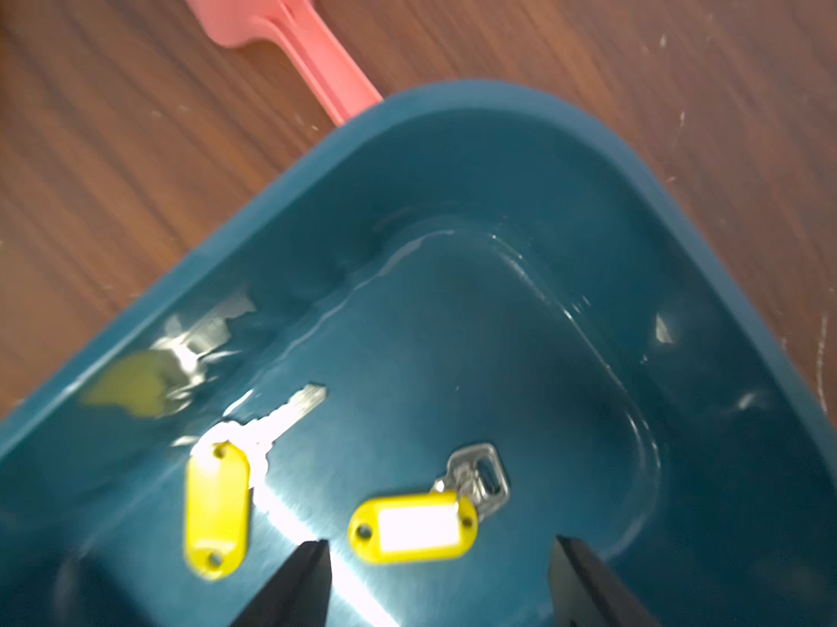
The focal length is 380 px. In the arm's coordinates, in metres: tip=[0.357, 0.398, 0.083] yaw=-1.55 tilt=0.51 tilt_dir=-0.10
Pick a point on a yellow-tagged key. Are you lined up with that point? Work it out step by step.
Yellow-tagged key: at (410, 526)
Going straight down, the gripper lands at: (420, 490)
Gap right in the image ≈ -0.003 m
Gap up in the image ≈ -0.012 m
Image right, in the arm's axes = (cos(yaw), sin(yaw)) = (cos(-1.55), sin(-1.55)) = (0.021, -1.000)
Image up, in the arm's axes = (-sin(yaw), cos(yaw)) = (1.000, 0.021)
Move = gap right · image right + gap up · image up = -0.003 · (0.021, -1.000) + (-0.012) · (1.000, 0.021) = (-0.012, 0.003) m
Target = tip + move = (0.357, 0.398) + (-0.012, 0.003) = (0.345, 0.401) m
Length of the move = √((-0.012)² + 0.003²) = 0.012 m
Lined up (within 0.02 m)? 0.012 < 0.02, so yes
